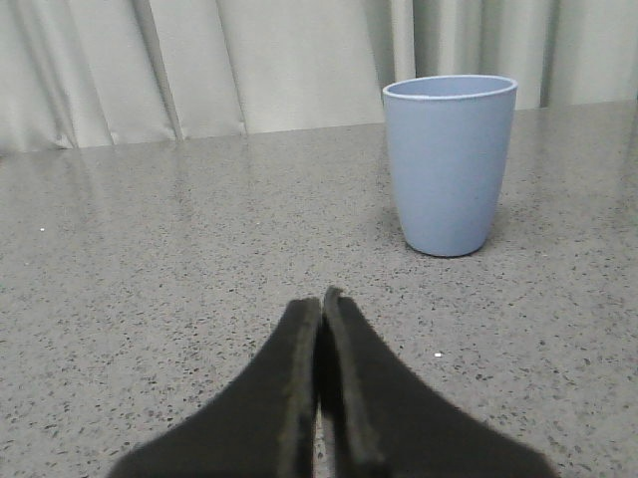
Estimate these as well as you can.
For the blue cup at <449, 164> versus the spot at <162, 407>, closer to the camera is the spot at <162, 407>.
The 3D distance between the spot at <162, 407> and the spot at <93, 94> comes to 54.2 cm.
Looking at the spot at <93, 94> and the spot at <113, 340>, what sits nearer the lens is the spot at <113, 340>.
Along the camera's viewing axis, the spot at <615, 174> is 42.5 cm out.
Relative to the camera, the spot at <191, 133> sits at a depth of 66.8 cm.
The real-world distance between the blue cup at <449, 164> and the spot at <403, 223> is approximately 6.1 cm.
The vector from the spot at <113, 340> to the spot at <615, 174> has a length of 41.2 cm.
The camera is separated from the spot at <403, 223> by 32.8 cm.
